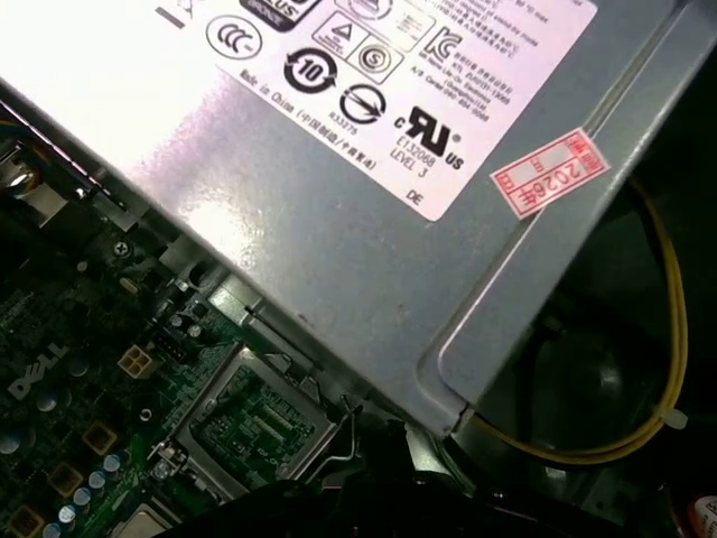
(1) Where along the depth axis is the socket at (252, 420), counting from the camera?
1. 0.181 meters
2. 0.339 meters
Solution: 1. 0.181 meters
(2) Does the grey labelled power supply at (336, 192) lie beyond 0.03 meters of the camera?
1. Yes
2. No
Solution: 1. Yes
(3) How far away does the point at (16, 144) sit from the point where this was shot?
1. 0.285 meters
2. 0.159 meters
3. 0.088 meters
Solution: 2. 0.159 meters
